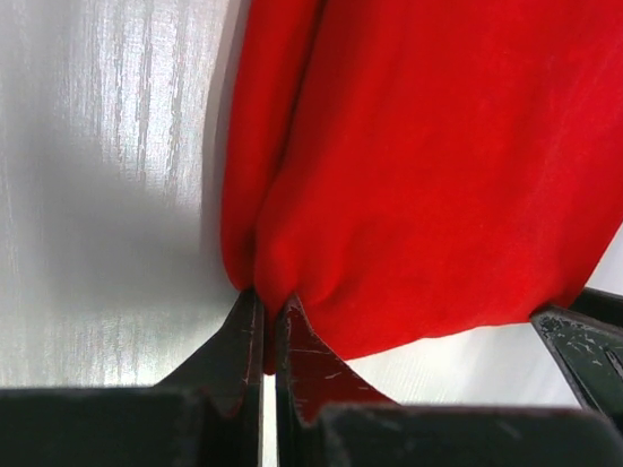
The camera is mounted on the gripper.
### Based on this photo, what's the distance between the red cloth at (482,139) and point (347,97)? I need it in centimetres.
6.3

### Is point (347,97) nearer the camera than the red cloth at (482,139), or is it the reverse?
point (347,97)

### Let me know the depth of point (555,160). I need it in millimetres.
191

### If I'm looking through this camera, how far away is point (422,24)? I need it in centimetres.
12.4

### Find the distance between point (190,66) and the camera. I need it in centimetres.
10.4

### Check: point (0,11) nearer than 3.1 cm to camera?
Nope.

